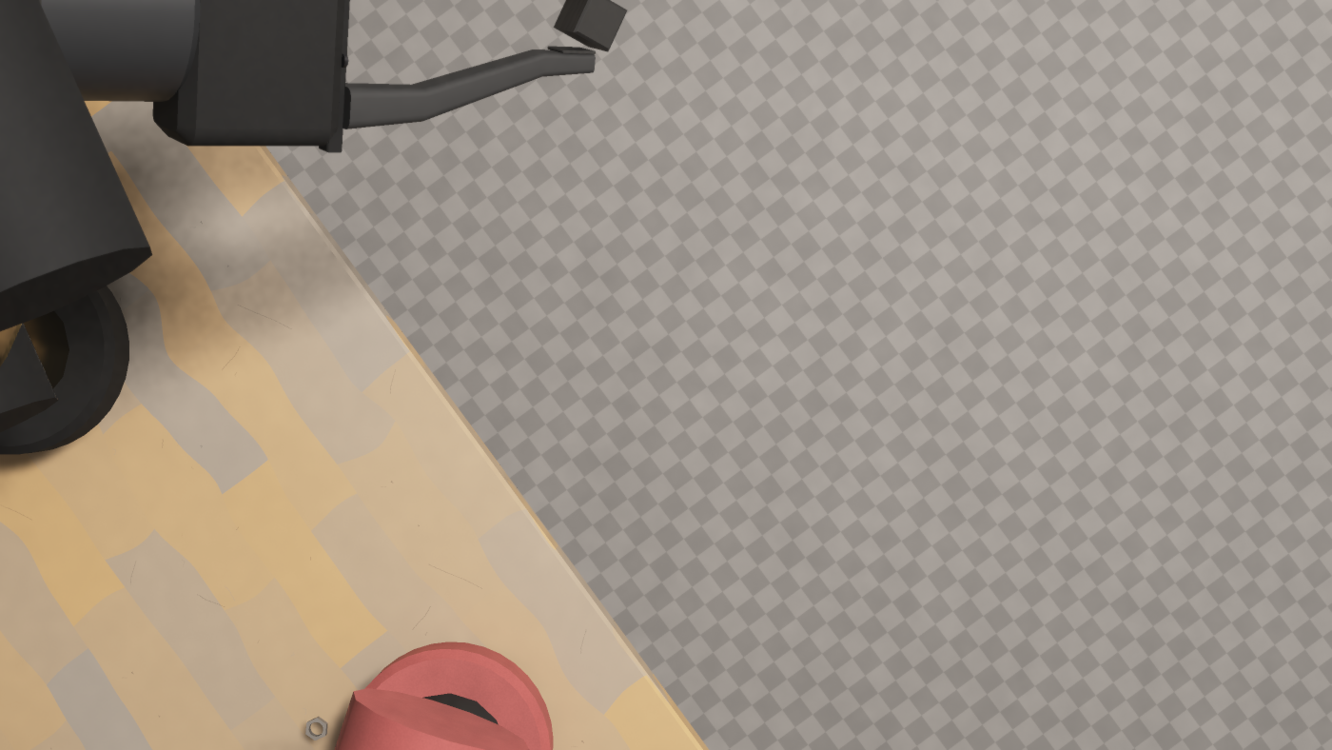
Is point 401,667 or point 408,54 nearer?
point 401,667

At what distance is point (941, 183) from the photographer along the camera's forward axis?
1.854 meters

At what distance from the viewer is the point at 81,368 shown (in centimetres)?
99.5

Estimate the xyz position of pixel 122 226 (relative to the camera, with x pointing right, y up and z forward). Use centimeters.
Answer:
(-15.8, 4.3, 61.8)

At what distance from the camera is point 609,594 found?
1.854 meters

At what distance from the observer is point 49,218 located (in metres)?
0.599

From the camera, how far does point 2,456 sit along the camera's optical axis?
3.381ft

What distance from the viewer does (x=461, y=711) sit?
0.890 m

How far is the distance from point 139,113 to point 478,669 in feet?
1.033

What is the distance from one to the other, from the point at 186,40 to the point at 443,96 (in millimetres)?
114

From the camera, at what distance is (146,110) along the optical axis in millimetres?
1031

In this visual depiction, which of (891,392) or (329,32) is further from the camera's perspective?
(891,392)

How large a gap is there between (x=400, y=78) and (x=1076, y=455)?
2.214 feet

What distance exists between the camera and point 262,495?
103.0cm

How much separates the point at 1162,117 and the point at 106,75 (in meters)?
1.311

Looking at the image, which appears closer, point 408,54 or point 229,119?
point 229,119

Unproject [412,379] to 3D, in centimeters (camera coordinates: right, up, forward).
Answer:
(-12.3, -0.2, 103.0)
